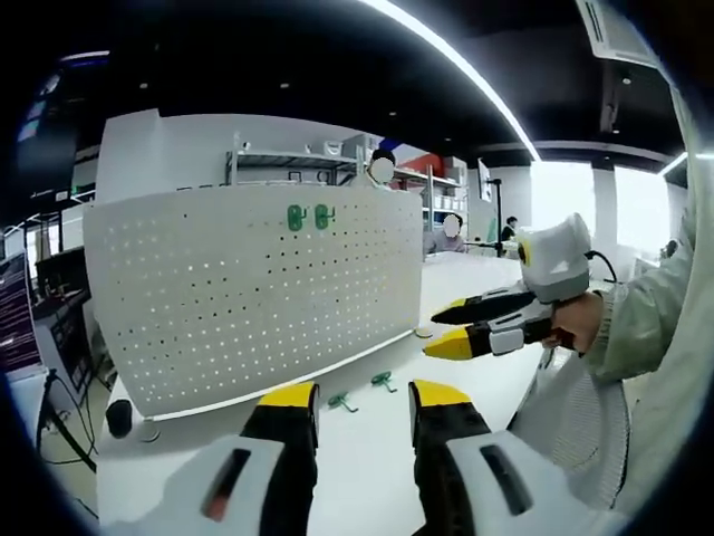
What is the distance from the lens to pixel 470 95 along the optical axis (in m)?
2.407

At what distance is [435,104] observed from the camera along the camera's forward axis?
2.773 meters

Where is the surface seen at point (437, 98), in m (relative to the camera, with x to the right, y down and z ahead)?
(1.115, -2.519, 2.603)

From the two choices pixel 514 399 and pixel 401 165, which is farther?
pixel 401 165

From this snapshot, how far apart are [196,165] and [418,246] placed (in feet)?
8.816

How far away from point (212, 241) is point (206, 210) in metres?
0.047

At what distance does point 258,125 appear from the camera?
7.743 feet

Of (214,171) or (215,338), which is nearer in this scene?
(215,338)

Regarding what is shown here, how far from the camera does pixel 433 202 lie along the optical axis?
3.388 m

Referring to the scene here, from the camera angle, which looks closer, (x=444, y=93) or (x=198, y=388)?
(x=198, y=388)

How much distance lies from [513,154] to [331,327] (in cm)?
610.5

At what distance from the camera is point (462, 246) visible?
229.2cm

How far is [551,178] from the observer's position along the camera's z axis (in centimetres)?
384.4

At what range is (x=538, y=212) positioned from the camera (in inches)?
168.05

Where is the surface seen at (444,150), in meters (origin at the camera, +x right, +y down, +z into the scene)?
(1.887, -2.767, 4.577)

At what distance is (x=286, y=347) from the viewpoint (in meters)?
0.401

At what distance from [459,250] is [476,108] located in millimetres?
2582
